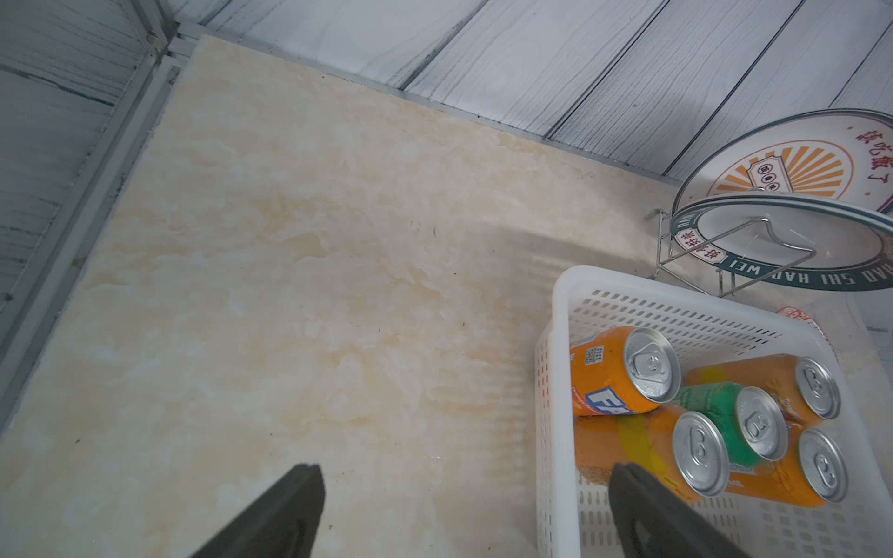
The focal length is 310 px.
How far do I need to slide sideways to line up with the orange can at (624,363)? Right by 124 mm.
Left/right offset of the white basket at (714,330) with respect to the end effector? Right by 275 mm.
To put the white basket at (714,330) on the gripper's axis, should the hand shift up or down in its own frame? Down.
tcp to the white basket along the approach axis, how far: 215 mm.
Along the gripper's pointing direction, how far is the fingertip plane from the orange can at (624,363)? 119 mm.
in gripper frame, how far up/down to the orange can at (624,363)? Down by 59 mm.
